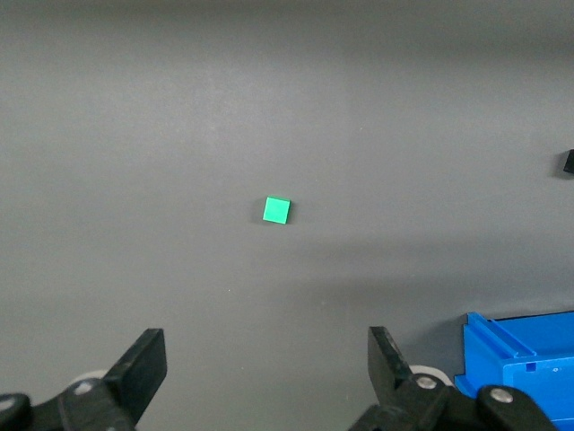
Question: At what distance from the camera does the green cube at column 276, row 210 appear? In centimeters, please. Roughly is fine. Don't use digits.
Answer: Fifty-five centimetres

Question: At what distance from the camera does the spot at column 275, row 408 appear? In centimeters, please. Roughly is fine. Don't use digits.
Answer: Sixty-two centimetres

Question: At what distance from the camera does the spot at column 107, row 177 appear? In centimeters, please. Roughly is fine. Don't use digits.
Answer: Fifty-six centimetres

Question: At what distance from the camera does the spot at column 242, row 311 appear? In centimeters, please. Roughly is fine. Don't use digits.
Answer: Fifty-nine centimetres

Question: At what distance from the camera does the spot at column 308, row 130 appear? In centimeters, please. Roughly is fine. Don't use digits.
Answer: Fifty-five centimetres

